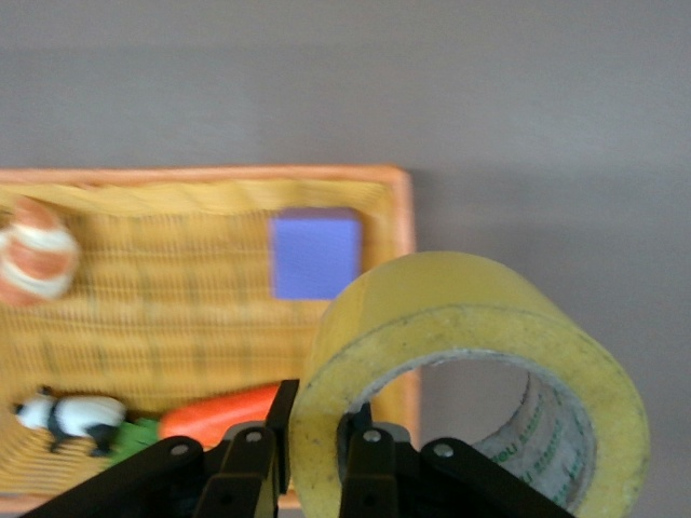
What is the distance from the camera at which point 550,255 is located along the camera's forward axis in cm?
37.4

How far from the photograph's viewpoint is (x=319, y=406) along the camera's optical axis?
0.416 feet

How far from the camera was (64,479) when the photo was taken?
0.37m

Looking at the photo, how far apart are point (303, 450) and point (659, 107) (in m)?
0.40

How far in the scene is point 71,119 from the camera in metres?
0.34

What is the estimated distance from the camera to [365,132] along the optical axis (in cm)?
34.8

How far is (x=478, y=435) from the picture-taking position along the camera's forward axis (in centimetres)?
41.4

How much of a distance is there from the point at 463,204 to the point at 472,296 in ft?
0.84

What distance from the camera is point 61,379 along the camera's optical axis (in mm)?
392

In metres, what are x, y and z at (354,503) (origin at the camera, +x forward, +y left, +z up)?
(0.085, -0.001, -0.049)

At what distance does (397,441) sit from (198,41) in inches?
13.29

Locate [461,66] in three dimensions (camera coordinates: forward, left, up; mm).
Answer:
(337, -91, 160)

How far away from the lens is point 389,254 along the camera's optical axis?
0.32m

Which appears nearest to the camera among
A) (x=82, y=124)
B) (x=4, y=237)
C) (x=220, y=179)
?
(x=220, y=179)

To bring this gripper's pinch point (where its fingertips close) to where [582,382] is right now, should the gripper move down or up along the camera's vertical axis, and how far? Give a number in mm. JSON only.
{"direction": "up", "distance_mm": 28}

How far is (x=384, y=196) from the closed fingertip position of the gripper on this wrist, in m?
0.19

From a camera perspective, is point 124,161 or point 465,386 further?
point 465,386

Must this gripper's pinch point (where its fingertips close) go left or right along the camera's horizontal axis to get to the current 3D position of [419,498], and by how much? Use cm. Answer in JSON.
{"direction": "right", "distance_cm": 2.9}

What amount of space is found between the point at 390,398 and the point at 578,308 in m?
0.20

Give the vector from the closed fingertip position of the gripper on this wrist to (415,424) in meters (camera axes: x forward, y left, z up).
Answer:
(0.167, -0.063, -0.066)

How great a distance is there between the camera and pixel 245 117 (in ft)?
1.13

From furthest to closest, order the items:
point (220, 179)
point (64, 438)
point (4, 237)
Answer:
point (64, 438)
point (4, 237)
point (220, 179)

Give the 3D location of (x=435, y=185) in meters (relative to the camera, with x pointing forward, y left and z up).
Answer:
(0.358, -0.074, 0.067)

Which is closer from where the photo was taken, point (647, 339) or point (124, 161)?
point (124, 161)

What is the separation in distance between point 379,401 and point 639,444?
0.868 feet

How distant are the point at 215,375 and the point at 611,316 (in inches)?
14.75
